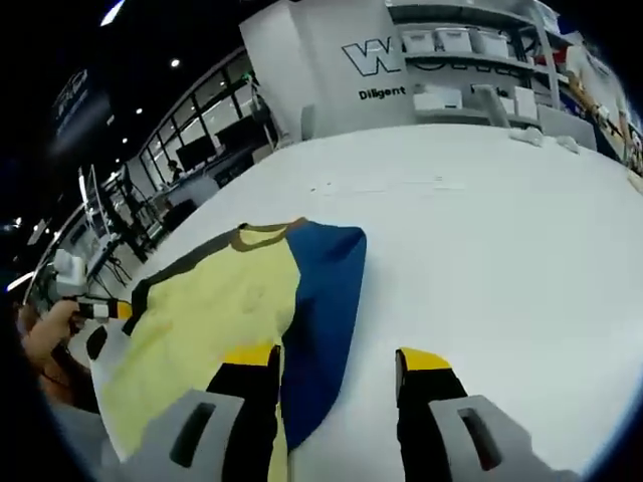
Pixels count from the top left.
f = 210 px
From the look of it, the spot at (244, 153) is 2016mm from the camera.
From the look of it, the spot at (461, 349) is 118mm from the camera.
From the look of it, the spot at (272, 347) is 97mm from the camera.
From the look of it, the spot at (493, 291) is 141mm from the camera.
From the look of it, the spot at (409, 206) is 268mm from the camera.
